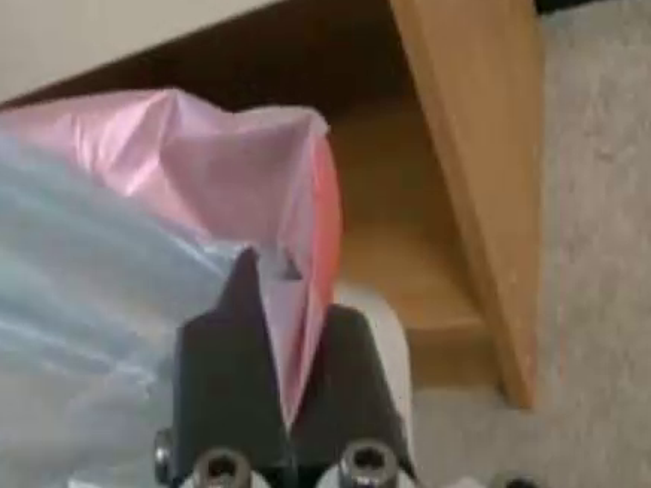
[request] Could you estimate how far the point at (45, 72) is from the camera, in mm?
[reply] 468 millimeters
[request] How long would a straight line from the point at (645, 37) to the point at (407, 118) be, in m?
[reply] 0.226 meters
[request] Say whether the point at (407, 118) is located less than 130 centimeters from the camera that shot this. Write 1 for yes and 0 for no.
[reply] 1
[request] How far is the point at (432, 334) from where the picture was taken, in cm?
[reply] 52.6 centimeters
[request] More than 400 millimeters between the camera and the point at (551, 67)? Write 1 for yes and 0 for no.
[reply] 1
